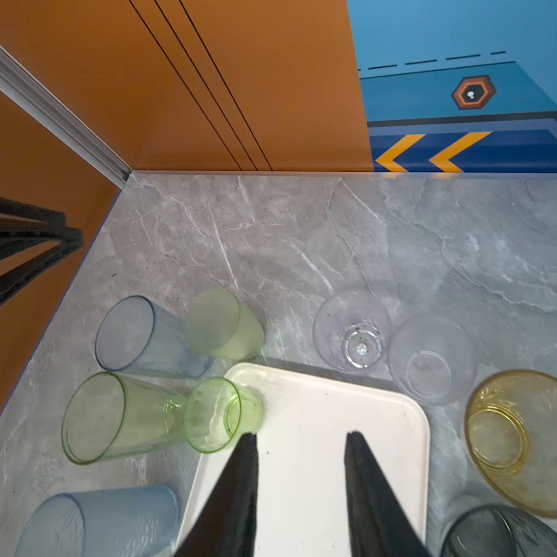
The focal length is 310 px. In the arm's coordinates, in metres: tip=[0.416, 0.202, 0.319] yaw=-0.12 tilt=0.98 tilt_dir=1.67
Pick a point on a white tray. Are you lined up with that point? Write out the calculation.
White tray: at (314, 409)
Going straight down, the gripper lands at: (389, 443)
Offset right in the picture ≈ -0.087 m
Offset up in the picture ≈ 0.036 m
Picture right, in the arm's axes = (cos(yaw), sin(yaw)) = (cos(-0.12), sin(-0.12)) = (0.993, -0.120)
Picture up, in the arm's axes = (-sin(yaw), cos(yaw)) = (0.120, 0.993)
Move = offset right × picture right + offset up × picture up = -0.087 × (0.993, -0.120) + 0.036 × (0.120, 0.993) = (-0.082, 0.046) m
New position = tip + move = (0.416, 0.202) + (-0.082, 0.046) = (0.334, 0.248) m
Distance to move = √((-0.082)² + 0.046²) = 0.094 m
Lined up (within 0.02 m)? 0.094 ≥ 0.02, so no
